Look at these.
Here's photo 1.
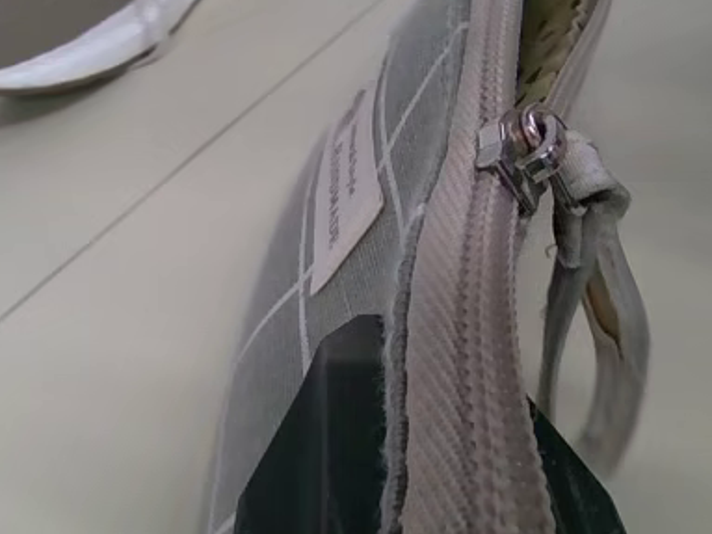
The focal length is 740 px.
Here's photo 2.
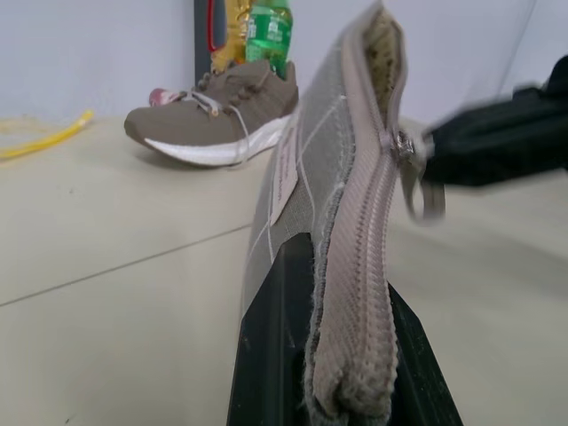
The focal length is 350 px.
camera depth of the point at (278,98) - 46.6 cm
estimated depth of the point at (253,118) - 43.7 cm
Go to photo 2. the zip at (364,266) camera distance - 6.1 cm
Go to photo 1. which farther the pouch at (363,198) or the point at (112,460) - the point at (112,460)
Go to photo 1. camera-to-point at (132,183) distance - 30.0 cm
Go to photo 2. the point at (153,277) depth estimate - 23.5 cm
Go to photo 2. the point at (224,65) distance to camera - 52.8 cm
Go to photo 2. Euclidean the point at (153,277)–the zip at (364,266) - 20.4 cm
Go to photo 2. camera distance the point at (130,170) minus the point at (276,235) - 26.3 cm
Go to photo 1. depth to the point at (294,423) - 7.3 cm
